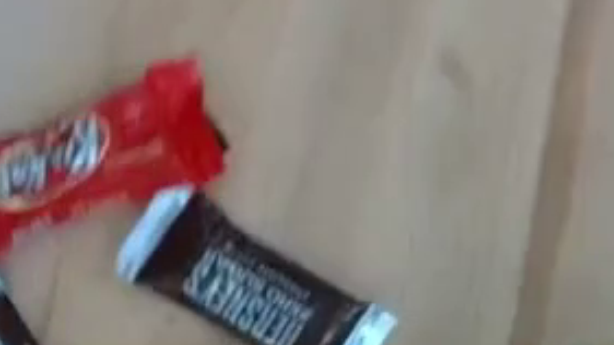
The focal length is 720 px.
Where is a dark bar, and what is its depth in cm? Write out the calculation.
Position in the image: (256, 295)
Edges: (229, 333), (278, 253)
Span in pixels = sqrt((278 - 229)**2 + (333 - 253)**2) = 94 px
Actual span ~ 2.6 cm
Distance = focal length * actual span / span in pixels = 720 * 2.6 / 94 = 19.9 cm
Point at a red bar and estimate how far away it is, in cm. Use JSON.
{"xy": [51, 164], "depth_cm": 18.5}
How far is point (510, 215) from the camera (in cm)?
21.9
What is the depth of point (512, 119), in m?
0.222
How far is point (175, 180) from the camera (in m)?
0.195
